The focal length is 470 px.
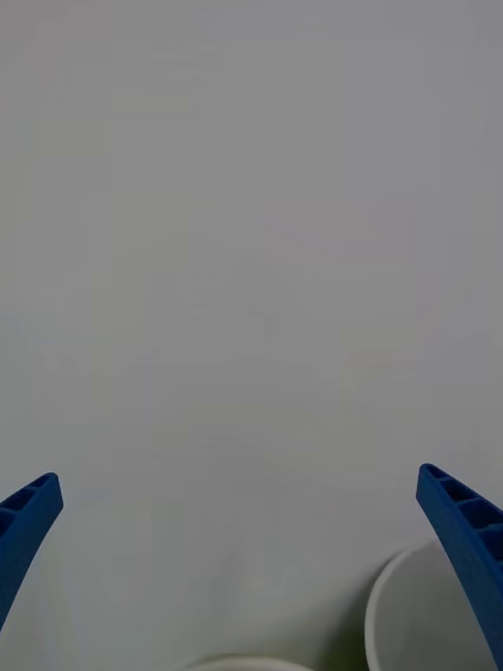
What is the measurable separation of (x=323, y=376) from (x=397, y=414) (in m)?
0.073

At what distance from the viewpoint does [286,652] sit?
1.034 feet

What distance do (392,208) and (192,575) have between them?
0.250 m

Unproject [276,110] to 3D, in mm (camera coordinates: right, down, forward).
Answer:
(13, -117, 248)

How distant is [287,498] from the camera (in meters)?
0.289

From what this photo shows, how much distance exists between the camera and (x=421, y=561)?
1.178 feet

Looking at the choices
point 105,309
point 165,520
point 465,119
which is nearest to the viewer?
point 105,309

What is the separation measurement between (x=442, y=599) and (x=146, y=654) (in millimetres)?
233

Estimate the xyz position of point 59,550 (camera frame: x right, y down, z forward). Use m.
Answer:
(-0.096, 0.108, 0.229)

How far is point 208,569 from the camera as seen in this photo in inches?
10.88

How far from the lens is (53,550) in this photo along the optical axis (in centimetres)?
22.7

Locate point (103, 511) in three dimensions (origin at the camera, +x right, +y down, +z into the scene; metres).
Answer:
(-0.075, 0.089, 0.234)

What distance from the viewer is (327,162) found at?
0.262 metres

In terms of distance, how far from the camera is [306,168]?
0.257 m

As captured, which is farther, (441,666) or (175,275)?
(441,666)

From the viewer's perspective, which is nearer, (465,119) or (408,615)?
(465,119)

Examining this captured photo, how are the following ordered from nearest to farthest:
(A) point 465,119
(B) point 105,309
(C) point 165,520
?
(B) point 105,309 < (C) point 165,520 < (A) point 465,119

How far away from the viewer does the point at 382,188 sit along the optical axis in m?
0.281

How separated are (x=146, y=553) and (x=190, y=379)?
0.332ft

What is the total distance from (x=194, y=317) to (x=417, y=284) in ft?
0.506

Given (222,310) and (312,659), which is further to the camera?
(312,659)

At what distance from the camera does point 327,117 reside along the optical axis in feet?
0.850

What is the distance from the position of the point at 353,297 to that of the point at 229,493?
0.445ft
